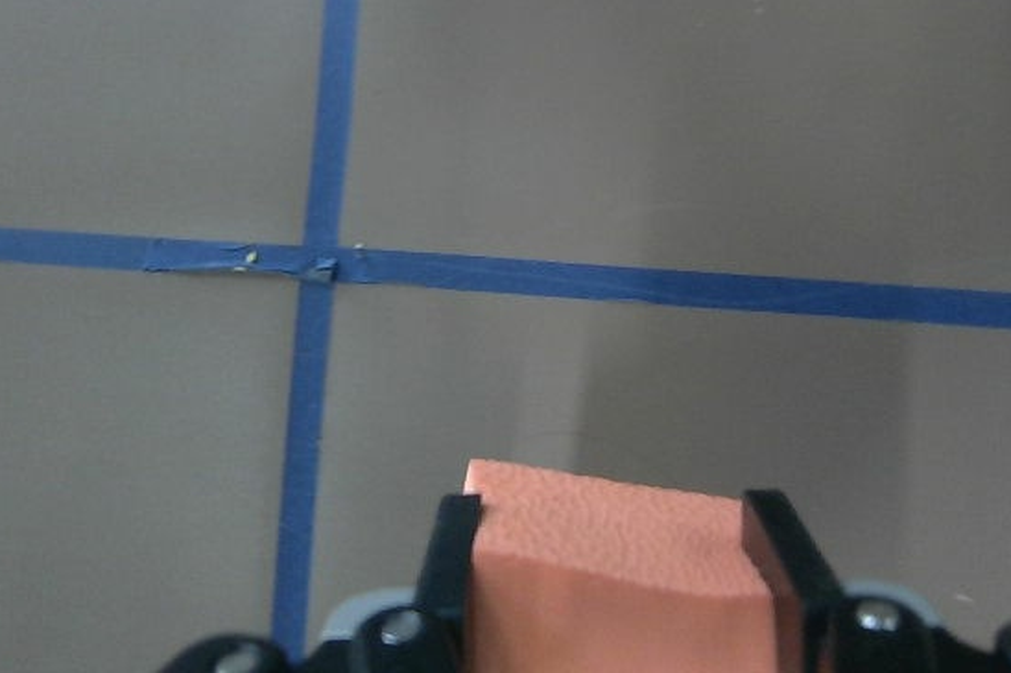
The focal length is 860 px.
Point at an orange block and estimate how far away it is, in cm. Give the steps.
Location: (600, 576)
Edge pixels: (473, 566), (753, 566)
Apparent size = 753 - 473 = 280 px
True size ~ 4.4 cm
Depth = focal length * true size / apparent size = 860 * 4.4 / 280 = 13.5 cm
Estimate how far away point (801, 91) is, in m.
0.23
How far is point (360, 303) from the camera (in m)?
0.23
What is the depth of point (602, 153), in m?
0.23
